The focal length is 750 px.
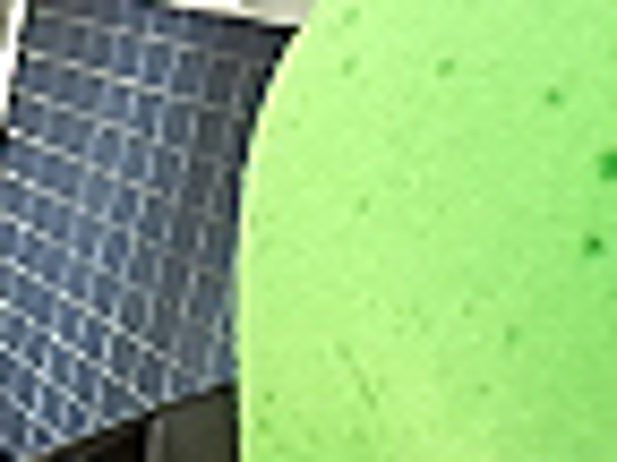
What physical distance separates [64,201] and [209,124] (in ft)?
0.857

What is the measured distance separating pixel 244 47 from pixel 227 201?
151mm

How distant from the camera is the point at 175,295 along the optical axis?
0.796m

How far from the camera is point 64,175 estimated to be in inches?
36.92

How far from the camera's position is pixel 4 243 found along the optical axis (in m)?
1.015

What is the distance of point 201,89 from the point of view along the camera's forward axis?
782mm

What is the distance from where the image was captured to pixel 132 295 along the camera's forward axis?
84.4 cm

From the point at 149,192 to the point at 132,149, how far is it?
5.8cm

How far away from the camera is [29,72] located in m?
0.997

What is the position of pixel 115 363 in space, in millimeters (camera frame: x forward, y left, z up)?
(859, 207, -146)

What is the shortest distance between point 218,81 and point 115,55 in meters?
0.178

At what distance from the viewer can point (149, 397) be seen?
820 mm

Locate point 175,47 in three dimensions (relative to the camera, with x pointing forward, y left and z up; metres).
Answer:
(0.810, 0.135, 0.193)

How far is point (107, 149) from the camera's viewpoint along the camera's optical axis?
2.894 feet

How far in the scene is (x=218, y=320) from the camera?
753 mm

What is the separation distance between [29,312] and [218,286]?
0.336 m

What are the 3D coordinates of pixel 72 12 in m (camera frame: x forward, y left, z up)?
(0.939, 0.276, 0.261)

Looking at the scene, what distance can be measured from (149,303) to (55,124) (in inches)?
11.00
